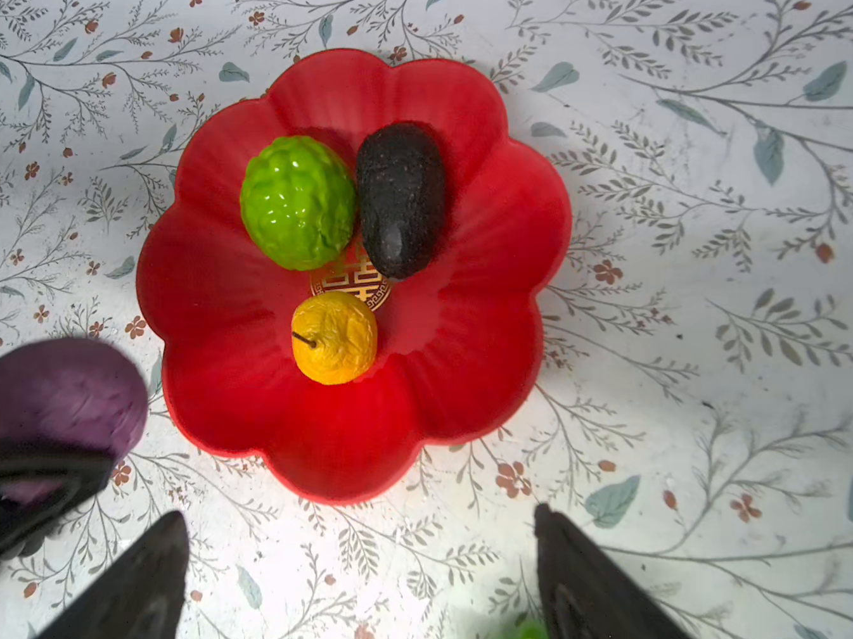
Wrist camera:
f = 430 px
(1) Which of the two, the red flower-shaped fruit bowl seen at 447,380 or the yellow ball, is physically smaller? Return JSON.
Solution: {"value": "yellow ball"}
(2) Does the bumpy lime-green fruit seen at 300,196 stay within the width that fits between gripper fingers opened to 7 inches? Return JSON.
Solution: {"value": true}
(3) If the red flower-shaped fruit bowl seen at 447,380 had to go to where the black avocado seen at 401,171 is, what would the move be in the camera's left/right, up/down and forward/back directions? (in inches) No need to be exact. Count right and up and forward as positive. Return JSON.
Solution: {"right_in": -1, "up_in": 4, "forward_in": 0}
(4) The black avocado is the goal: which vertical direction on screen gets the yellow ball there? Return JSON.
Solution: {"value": "up"}
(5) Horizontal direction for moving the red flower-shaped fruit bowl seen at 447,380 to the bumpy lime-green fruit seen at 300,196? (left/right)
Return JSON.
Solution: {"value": "left"}
